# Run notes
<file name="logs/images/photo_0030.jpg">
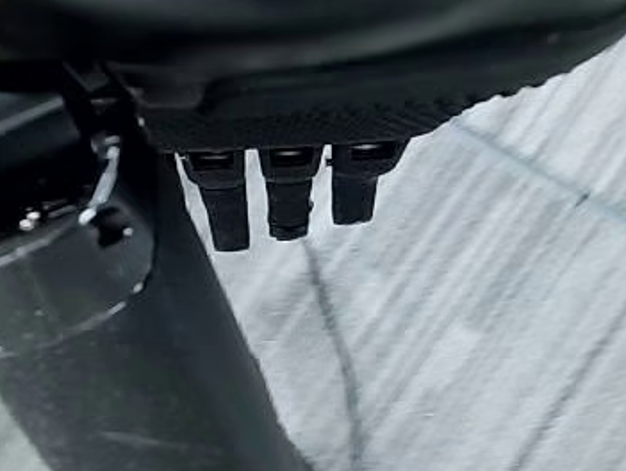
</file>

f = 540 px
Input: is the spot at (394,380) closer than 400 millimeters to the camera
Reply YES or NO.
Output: NO.
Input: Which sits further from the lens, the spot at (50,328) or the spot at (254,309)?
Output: The spot at (254,309).
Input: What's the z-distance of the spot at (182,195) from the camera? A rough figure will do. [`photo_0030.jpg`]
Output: 82 millimeters.
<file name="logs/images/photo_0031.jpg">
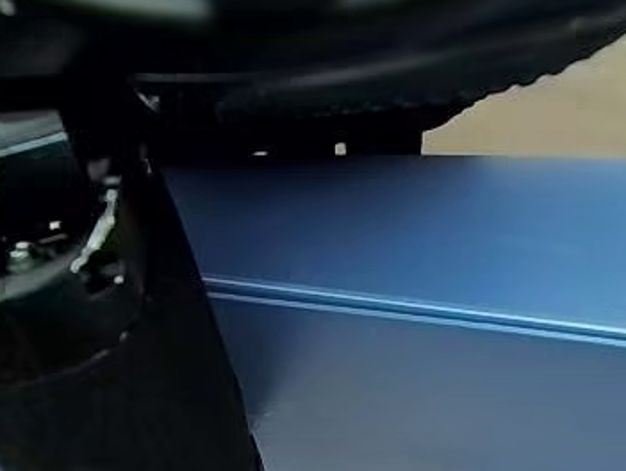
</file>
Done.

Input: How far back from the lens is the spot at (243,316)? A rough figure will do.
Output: 79 millimeters.
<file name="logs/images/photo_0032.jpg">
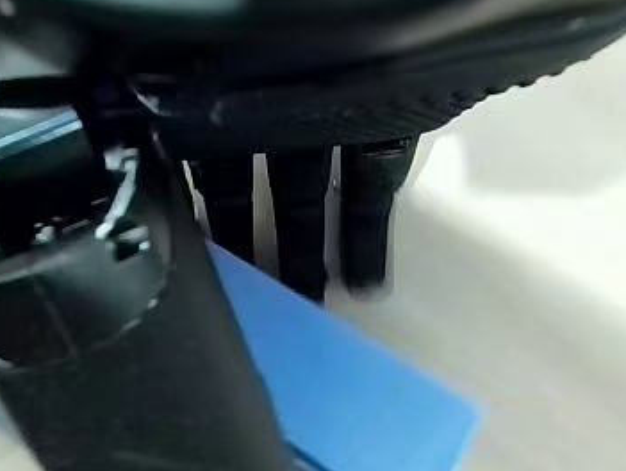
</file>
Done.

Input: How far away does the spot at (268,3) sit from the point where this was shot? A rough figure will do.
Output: 47 millimeters.
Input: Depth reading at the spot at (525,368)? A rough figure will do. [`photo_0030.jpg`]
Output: 577 millimeters.
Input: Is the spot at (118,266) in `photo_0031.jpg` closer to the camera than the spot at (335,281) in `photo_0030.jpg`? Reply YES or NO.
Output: YES.
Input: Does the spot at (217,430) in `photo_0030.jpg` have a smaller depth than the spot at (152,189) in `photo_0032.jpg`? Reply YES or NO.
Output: NO.
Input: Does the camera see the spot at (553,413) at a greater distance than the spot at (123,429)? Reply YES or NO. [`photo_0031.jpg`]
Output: YES.
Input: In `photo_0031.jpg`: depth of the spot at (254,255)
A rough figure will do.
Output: 83 millimeters.
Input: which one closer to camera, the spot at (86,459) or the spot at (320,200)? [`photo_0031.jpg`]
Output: The spot at (86,459).
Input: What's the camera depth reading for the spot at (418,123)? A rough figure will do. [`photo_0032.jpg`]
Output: 70 millimeters.
